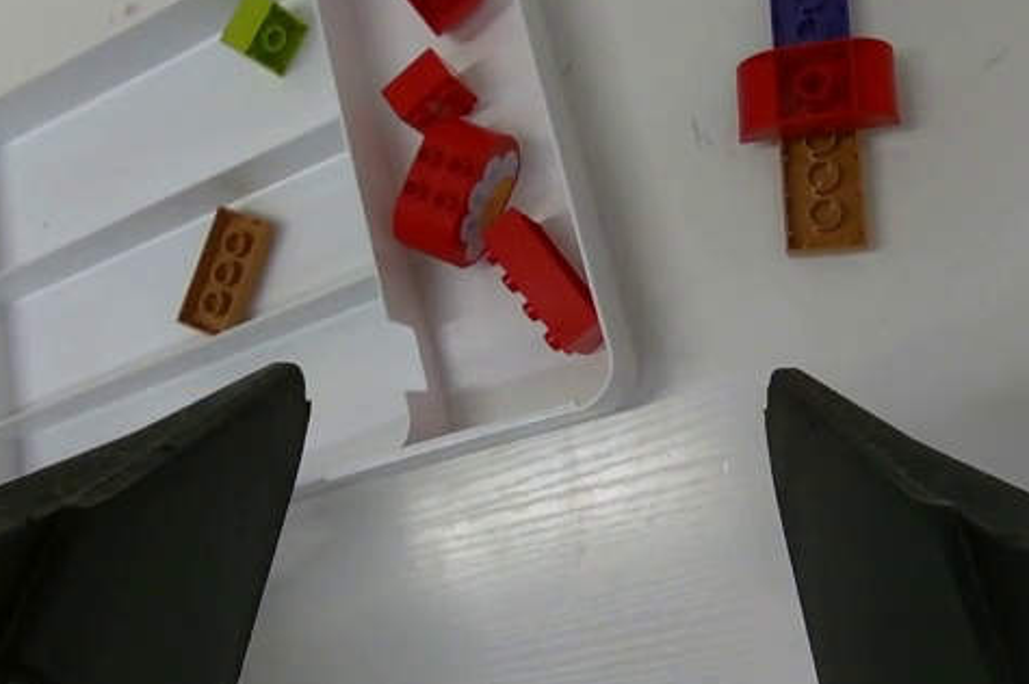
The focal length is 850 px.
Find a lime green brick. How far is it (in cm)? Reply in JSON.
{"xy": [265, 29], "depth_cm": 43.2}
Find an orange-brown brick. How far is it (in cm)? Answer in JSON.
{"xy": [224, 269], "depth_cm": 43.5}
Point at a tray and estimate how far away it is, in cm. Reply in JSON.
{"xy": [113, 176], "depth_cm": 48.0}
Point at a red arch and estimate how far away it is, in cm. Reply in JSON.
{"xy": [819, 89], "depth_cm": 33.9}
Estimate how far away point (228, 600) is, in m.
0.117
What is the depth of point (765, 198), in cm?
36.1
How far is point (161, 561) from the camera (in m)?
0.098
